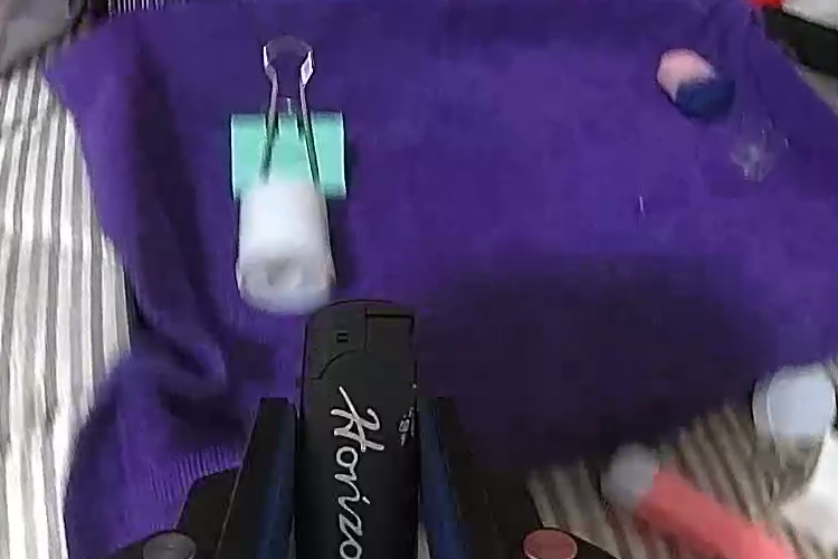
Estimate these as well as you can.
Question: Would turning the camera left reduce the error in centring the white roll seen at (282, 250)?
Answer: yes

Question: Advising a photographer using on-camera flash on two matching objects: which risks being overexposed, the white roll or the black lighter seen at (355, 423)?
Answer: the black lighter

